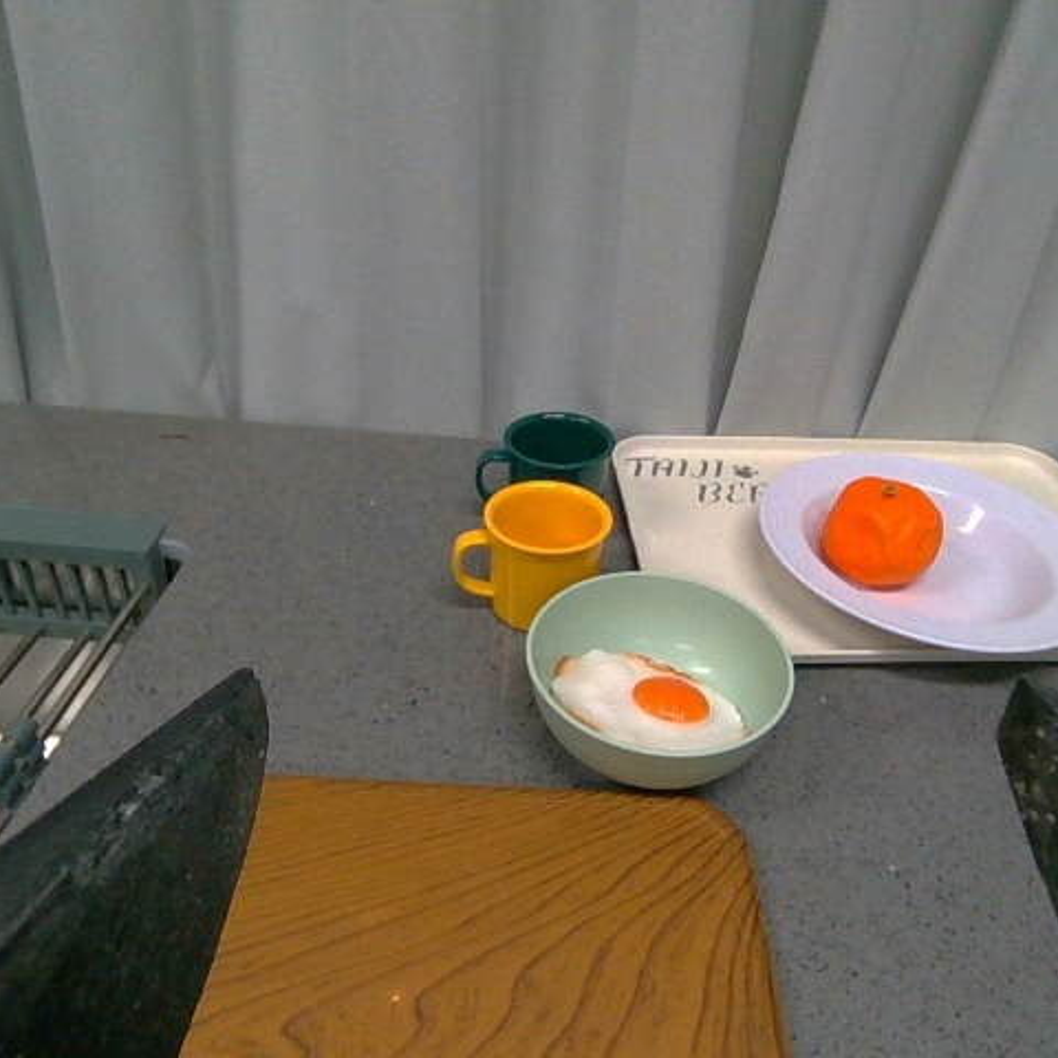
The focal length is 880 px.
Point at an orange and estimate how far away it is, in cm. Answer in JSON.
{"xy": [882, 538], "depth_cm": 56.7}
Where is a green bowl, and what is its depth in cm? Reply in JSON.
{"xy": [691, 627], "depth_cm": 50.4}
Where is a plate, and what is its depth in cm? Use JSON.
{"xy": [1015, 585], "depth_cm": 61.4}
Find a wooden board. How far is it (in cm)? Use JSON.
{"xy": [426, 920], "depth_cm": 36.8}
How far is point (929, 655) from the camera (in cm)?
54.5
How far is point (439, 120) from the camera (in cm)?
62.3
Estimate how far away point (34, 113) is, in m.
0.620
